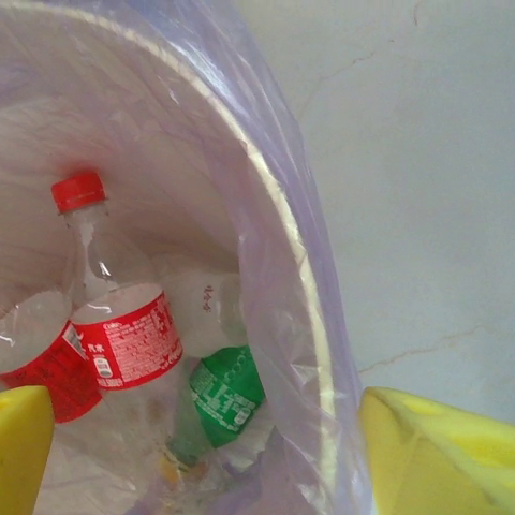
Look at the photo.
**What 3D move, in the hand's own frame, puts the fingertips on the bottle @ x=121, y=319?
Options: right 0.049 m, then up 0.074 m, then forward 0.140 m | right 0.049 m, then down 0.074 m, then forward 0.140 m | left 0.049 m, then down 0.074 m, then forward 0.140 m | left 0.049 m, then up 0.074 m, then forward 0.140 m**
left 0.049 m, then down 0.074 m, then forward 0.140 m

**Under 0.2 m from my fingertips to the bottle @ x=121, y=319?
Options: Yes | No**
Yes

